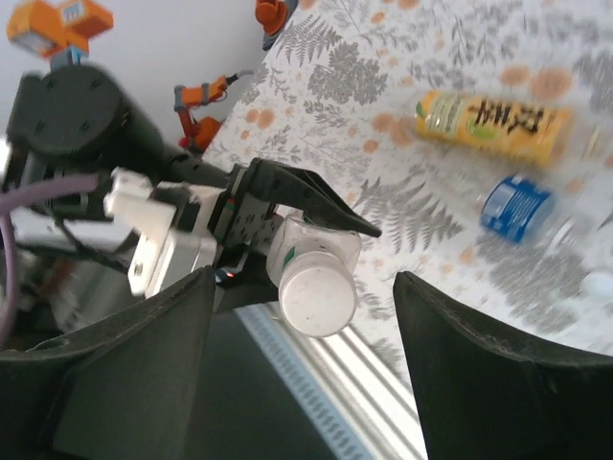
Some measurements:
Is the white cap located at column 318, row 296 less than 2.7 inches wide? Yes or no? yes
To bring the yellow bottle to the white cap located at column 318, row 296, should the robot move it toward the left or the right side of the image? left
Camera-relative depth: does the yellow bottle move closer or farther to get to the white cap located at column 318, row 296? closer
To get the white cap located at column 318, row 296 to the yellow bottle, which way does it have to go in the frame: down or up? up
